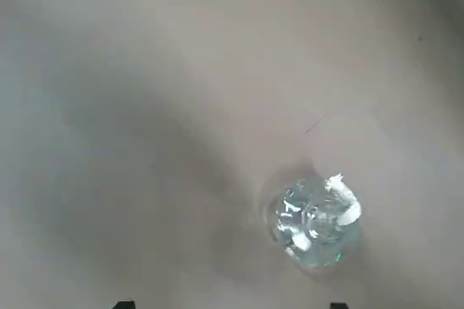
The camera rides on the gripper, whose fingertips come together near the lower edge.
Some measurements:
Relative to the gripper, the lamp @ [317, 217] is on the right.
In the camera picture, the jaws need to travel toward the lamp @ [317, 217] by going up.
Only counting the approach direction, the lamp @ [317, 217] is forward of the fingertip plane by 14 centimetres.
